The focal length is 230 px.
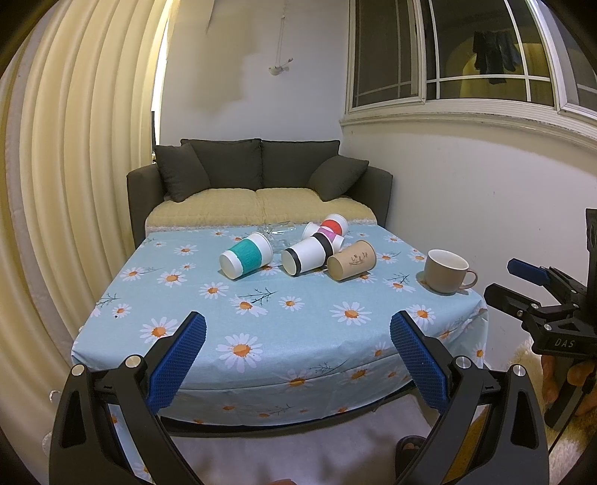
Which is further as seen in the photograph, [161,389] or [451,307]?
[451,307]

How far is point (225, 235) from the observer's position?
64.7 cm

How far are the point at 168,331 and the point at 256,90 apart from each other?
5.449 ft

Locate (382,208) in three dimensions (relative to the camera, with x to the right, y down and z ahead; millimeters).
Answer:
(445, -223, 1175)

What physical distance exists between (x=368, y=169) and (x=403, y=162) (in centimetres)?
22.0

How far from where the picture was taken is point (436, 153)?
2.673 ft

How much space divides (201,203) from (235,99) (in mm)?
904

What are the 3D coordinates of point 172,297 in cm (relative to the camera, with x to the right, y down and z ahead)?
(-23.0, 8.5, 36.6)

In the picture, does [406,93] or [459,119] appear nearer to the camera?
[459,119]

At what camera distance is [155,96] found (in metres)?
1.22

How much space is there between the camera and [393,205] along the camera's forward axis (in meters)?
1.16

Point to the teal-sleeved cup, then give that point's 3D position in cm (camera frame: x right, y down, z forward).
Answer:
(246, 260), at (-10.1, 2.0, 43.2)

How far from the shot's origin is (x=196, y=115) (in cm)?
133.2

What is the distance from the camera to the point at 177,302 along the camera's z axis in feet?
1.17

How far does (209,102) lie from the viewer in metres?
1.31

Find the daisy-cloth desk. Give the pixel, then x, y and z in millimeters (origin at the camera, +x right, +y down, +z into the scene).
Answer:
(261, 336), at (-54, 123, 309)

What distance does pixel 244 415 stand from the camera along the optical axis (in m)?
0.33

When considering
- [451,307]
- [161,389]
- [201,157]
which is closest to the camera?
[161,389]

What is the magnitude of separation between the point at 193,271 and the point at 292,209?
699 mm
